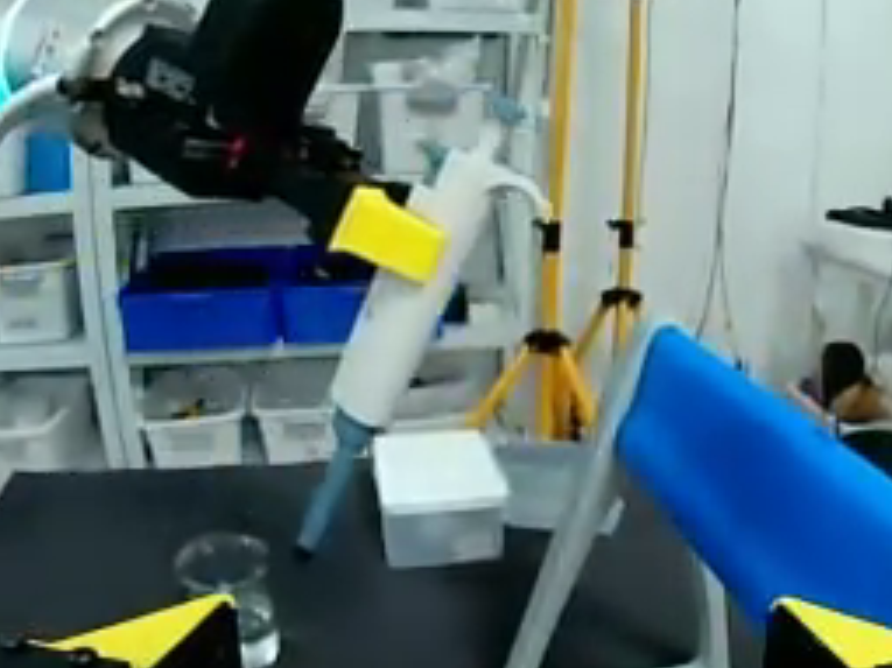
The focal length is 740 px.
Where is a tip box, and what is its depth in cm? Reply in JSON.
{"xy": [442, 498], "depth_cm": 59.1}
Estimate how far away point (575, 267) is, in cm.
249.4
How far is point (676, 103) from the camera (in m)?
2.425
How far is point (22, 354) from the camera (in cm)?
173.4
